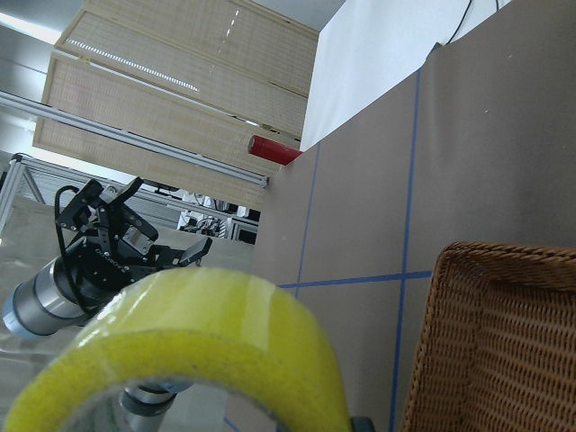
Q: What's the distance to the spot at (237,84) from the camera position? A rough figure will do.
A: Its depth is about 1.88 metres.
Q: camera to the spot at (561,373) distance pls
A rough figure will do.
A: Approximately 0.41 metres.
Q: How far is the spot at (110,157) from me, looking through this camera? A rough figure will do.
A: Approximately 1.72 metres.
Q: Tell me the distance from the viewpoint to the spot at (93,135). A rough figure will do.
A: The spot at (93,135) sits about 1.68 metres away.
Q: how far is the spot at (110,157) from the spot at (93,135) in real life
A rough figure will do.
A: My estimate is 0.11 metres.
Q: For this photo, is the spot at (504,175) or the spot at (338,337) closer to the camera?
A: The spot at (504,175) is nearer the lens.
